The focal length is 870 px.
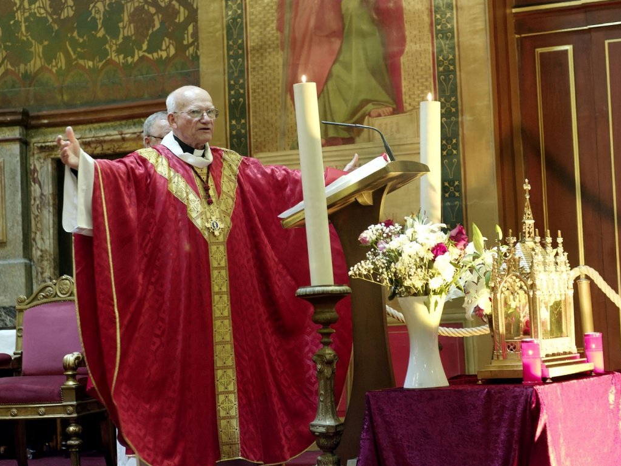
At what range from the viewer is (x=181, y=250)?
3657mm

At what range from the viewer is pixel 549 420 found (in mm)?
2372

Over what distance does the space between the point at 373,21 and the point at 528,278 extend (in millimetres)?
3268

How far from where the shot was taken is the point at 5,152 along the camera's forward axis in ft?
23.8

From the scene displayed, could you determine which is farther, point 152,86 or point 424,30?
point 152,86

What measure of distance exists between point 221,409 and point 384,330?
867mm

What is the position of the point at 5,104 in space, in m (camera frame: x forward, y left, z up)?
(7.36, 2.57, 1.09)

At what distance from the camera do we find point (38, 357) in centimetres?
491

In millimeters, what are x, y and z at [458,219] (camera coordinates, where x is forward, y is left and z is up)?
(5289, -907, 82)

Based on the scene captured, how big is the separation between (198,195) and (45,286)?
1961 mm

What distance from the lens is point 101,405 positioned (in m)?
4.57

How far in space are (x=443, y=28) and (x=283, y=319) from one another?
97.9 inches

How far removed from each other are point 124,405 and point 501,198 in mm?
2883

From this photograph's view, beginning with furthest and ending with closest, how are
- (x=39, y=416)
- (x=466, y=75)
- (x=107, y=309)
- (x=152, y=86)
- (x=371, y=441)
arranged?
(x=152, y=86)
(x=466, y=75)
(x=39, y=416)
(x=107, y=309)
(x=371, y=441)

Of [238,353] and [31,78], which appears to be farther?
[31,78]

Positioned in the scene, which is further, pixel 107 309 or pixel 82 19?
pixel 82 19

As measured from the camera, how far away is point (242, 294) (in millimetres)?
3739

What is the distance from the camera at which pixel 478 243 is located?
289 centimetres

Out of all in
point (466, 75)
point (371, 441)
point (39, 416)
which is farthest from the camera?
point (466, 75)

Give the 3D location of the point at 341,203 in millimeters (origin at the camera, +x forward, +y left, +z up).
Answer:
(3088, -109, 104)

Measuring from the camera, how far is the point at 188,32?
700 cm

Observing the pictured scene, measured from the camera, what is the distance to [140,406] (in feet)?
11.3

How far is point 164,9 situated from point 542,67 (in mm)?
3148
